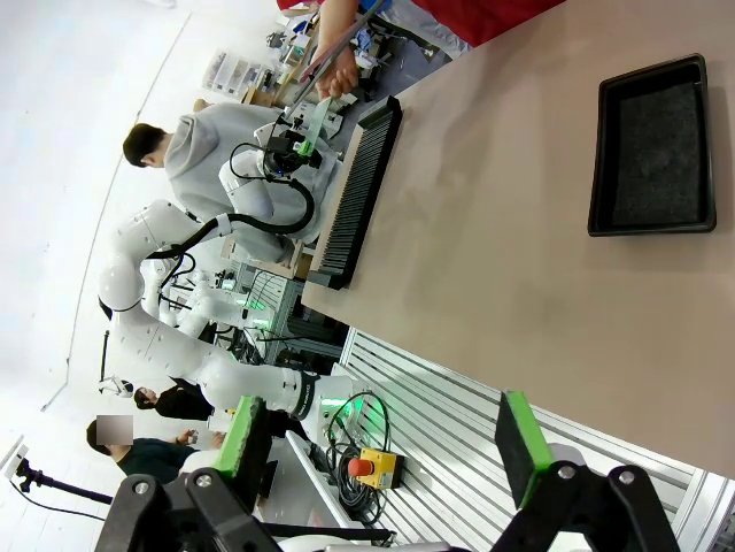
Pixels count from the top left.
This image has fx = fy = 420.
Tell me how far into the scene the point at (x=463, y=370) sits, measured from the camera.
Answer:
roughly 0.52 meters
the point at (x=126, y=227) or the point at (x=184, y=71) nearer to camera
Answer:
the point at (x=126, y=227)
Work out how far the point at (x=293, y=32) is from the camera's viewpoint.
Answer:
roughly 3.99 meters
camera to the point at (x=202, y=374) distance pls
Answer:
roughly 0.93 meters
